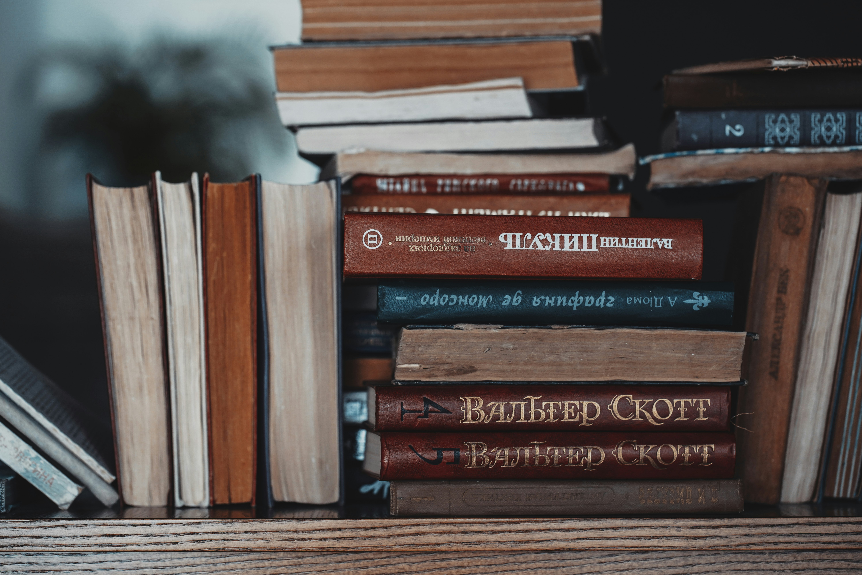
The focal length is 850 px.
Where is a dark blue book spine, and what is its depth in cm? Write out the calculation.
Location: (556, 303)
Edges: (377, 301), (732, 303)
Span in the image = sqrt((732 - 377)^2 + (303 - 301)^2) = 355 px
Physical span ≈ 20.2 cm
Depth = focal length * physical span / span in the image = 850 * 20.2 / 355 = 48.4 cm
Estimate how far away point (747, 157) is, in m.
0.540
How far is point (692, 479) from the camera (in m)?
0.493
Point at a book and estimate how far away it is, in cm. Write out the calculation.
Location: (551, 454)
Edges: (367, 454), (734, 454)
Span in the image = 734 - 367 = 367 px
Physical span ≈ 21.0 cm
Depth = focal length * physical span / span in the image = 850 * 21.0 / 367 = 48.6 cm
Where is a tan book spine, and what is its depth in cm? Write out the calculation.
Location: (563, 497)
Edges: (389, 497), (741, 497)
Span in the image = 741 - 389 = 352 px
Physical span ≈ 20.1 cm
Depth = focal length * physical span / span in the image = 850 * 20.1 / 352 = 48.5 cm
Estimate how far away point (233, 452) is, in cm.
51.0
